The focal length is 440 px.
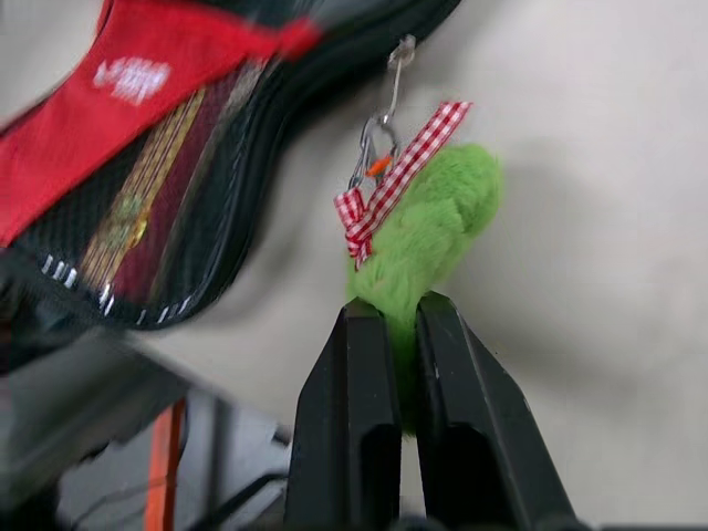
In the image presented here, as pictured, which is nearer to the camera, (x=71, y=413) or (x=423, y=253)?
(x=423, y=253)

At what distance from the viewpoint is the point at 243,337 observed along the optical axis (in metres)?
0.166

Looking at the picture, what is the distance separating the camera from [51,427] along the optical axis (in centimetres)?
35.4

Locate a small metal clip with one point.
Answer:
[382,116]

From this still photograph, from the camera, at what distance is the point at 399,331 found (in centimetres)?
8.1

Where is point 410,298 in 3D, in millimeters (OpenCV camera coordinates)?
(12, 6, 83)

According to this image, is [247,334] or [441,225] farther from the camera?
[247,334]

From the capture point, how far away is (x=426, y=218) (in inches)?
3.66

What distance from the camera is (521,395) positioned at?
6.7 centimetres

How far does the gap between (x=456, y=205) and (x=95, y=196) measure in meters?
0.147

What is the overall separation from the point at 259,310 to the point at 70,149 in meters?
0.111

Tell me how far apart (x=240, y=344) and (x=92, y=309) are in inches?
2.26

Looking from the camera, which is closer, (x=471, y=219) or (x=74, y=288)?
(x=471, y=219)

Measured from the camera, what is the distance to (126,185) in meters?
0.171

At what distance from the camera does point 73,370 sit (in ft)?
1.214

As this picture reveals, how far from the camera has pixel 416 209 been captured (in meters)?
0.095

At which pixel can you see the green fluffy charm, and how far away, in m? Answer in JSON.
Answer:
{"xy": [437, 227], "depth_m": 0.092}

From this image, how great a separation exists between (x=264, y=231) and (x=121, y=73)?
9.7cm

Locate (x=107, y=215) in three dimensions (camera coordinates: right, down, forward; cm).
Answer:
(-9.4, -2.0, 17.1)
